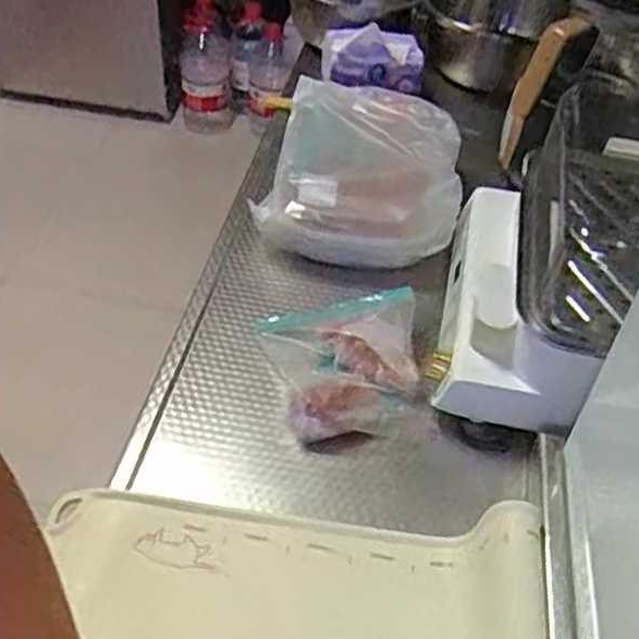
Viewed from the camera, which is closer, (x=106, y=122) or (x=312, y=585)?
(x=312, y=585)

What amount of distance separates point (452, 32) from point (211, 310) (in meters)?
0.58

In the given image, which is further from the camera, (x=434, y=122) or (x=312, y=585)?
(x=434, y=122)

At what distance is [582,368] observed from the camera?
2.007 feet

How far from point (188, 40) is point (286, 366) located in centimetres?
202.6

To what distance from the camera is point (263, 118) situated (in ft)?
7.76

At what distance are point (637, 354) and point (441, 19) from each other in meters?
0.67

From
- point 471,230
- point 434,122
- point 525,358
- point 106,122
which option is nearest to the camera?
point 525,358

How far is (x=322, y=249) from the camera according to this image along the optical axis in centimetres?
83.2

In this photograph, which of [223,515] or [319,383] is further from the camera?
[319,383]

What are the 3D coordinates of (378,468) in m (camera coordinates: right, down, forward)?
(0.052, 0.131, 0.667)

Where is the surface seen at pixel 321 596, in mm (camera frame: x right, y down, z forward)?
(2, 210, 572)

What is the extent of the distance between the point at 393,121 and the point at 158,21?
1.82 metres

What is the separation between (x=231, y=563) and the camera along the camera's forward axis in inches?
23.11

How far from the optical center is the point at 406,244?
2.702ft

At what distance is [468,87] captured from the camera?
45.57 inches

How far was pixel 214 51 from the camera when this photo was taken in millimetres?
2470

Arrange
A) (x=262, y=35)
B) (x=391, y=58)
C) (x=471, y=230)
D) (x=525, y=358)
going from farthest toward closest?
1. (x=262, y=35)
2. (x=391, y=58)
3. (x=471, y=230)
4. (x=525, y=358)

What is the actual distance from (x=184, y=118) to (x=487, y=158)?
1718mm

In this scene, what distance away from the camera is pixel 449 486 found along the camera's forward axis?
652 mm

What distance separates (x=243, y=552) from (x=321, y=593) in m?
0.07

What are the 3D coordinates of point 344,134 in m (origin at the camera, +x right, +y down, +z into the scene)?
(0.030, -0.221, 0.935)

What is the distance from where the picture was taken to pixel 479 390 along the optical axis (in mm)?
666
